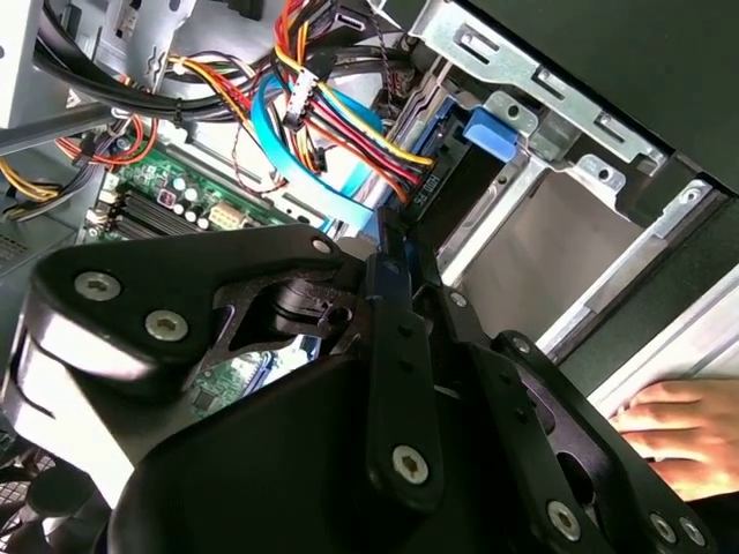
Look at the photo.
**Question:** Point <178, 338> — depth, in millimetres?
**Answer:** 70 mm

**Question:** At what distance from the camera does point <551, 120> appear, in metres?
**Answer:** 0.142 m

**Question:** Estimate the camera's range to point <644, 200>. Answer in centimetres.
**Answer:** 13.6 cm

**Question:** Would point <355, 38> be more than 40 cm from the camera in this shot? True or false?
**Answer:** False

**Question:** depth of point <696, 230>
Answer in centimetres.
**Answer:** 13.5 cm

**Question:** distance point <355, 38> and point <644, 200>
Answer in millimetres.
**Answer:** 145 mm

